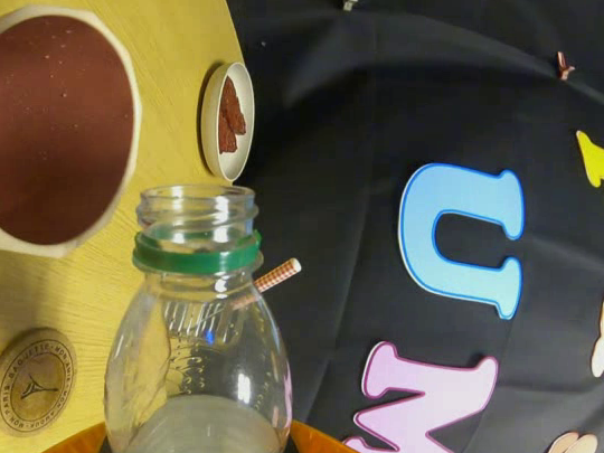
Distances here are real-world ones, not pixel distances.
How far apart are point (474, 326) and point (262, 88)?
772 millimetres

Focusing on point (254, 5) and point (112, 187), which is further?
point (254, 5)

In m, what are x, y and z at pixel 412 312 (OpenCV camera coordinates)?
(0.217, 0.176, 0.663)

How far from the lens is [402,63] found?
0.904 m

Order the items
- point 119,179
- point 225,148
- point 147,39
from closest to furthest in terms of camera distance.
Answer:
point 119,179, point 147,39, point 225,148

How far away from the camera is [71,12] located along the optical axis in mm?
73

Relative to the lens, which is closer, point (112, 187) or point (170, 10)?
point (112, 187)

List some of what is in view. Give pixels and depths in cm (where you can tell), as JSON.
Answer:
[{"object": "coaster", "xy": [31, 381], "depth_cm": 17.0}, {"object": "cup", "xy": [1, 129]}, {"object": "uncapped bottle", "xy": [197, 381], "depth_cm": 8.2}]

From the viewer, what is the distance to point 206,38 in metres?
0.451

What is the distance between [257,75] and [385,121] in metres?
0.345

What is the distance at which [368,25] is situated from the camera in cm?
92.8

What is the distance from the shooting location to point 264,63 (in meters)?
0.890

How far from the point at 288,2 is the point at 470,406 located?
123.7cm

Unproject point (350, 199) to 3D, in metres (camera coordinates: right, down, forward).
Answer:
(0.099, -0.062, 0.734)

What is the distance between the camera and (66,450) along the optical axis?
8.1cm

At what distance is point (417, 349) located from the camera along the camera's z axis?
25.27 inches

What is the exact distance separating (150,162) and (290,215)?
0.404 meters

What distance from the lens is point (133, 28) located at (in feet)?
0.861
